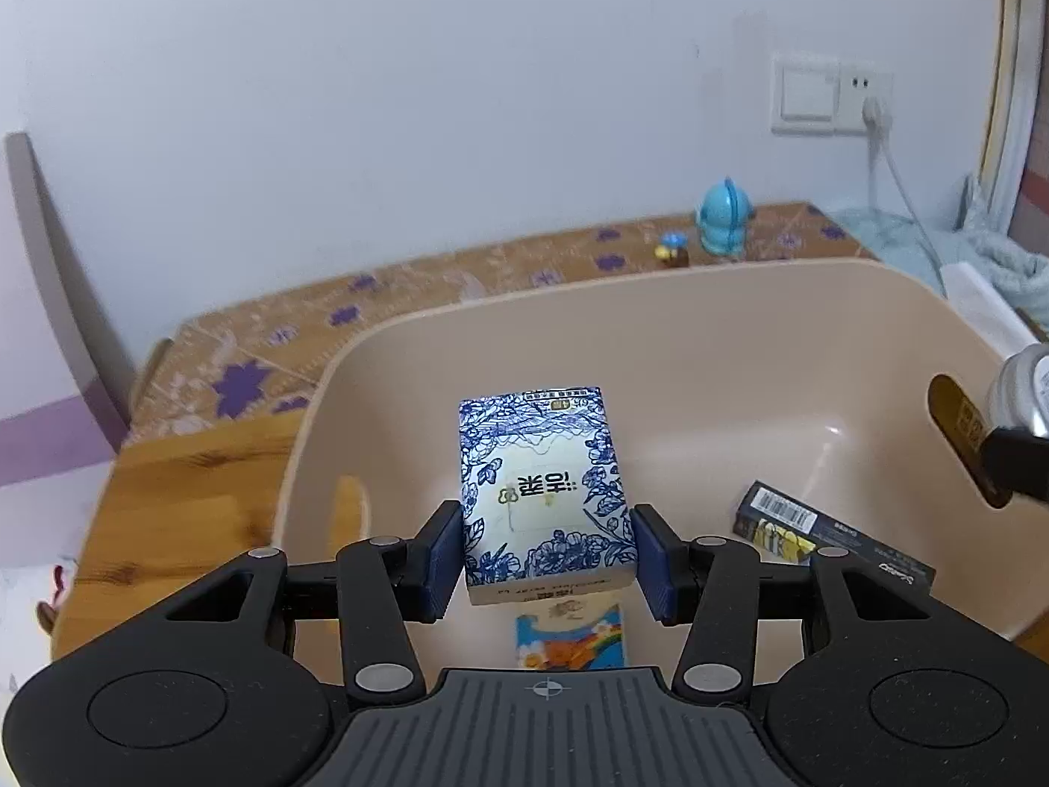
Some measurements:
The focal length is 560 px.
Measured along the camera's axes, the move that sends the blue-and-white floral box @ (544, 498) to where the beige bin @ (793, 377) is comes to 14.1 centimeters right, 3.4 centimeters up and 15.4 centimeters forward.
If the blue-and-white floral box @ (544, 498) were picked up and set down at the barcode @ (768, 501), it would have traveled across the image to the right.
Judged by distance to the camera, the barcode versus the blue-and-white floral box @ (544, 498) is farther.
Vertical direction in the photo, the barcode to the beige bin @ (793, 377): up.
